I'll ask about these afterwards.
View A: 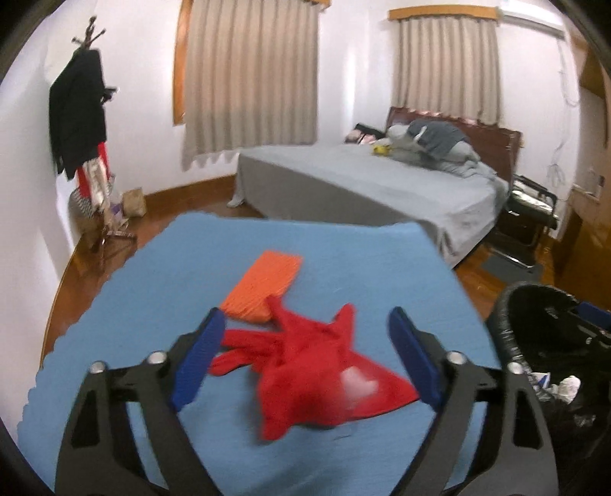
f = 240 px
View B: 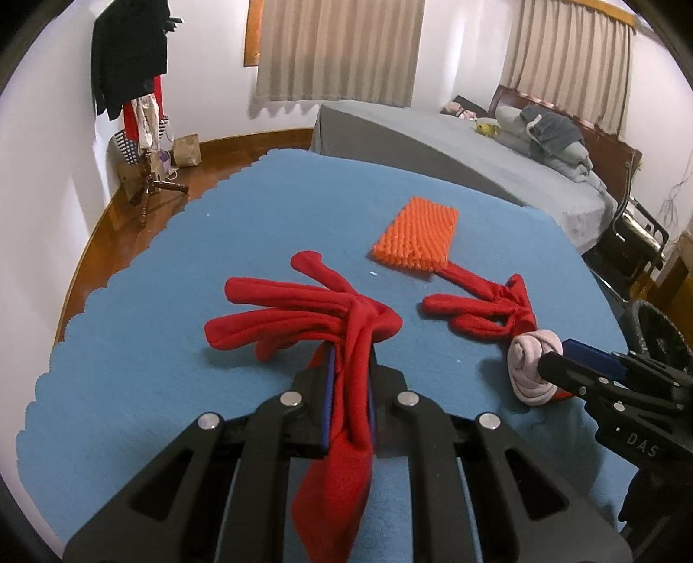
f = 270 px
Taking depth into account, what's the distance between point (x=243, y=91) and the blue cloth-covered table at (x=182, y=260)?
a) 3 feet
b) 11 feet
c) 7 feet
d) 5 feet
c)
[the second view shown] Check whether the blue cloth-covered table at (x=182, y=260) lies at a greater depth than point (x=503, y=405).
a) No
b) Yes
b)
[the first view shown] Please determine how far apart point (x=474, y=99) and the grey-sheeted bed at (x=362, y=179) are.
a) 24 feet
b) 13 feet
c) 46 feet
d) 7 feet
d)
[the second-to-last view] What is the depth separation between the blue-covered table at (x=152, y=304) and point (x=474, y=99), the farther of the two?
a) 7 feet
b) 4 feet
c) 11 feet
b)
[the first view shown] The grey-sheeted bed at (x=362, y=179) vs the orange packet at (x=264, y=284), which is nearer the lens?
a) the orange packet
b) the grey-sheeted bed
a)
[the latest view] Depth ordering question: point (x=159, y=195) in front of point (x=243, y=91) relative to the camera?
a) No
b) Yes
b)
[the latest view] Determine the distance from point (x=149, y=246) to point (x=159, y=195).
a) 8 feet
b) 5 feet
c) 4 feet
b)
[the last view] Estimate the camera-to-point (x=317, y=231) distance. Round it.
1 foot
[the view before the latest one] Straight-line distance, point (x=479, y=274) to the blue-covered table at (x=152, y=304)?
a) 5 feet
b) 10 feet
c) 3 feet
a)
